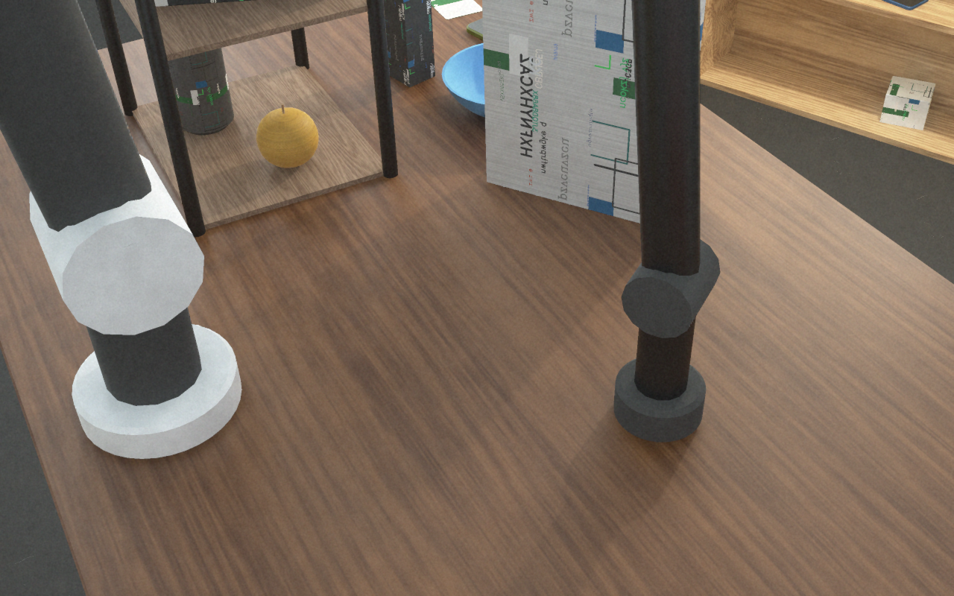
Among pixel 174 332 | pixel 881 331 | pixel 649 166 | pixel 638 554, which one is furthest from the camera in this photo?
pixel 881 331

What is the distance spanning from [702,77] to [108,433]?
229.0cm

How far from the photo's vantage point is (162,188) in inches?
33.13

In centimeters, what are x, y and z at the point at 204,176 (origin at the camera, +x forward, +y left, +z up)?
(119.3, 28.3, 12.6)

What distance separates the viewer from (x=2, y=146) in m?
1.261

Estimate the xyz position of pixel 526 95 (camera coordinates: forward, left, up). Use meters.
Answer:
(1.093, -0.047, 0.193)

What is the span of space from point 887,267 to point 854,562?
0.349 m

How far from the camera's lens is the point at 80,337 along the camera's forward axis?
1.015m

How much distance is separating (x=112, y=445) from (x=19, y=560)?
42.15 inches

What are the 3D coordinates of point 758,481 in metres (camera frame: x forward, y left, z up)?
(0.868, -0.213, -0.139)

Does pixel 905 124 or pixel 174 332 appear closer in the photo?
pixel 174 332

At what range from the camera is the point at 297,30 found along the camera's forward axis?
4.391 feet

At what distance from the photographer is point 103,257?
78.1 cm

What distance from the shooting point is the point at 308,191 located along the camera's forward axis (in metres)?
1.169

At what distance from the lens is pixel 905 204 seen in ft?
8.163

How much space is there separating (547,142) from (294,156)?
0.261 m

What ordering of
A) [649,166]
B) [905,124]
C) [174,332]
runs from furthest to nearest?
[905,124]
[174,332]
[649,166]

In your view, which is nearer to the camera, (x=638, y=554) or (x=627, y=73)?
(x=638, y=554)

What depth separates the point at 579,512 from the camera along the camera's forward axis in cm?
84.9

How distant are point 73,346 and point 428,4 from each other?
0.557 metres

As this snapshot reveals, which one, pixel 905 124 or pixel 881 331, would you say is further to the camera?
pixel 905 124

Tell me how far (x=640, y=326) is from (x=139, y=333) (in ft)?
1.214

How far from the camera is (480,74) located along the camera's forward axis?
1324mm
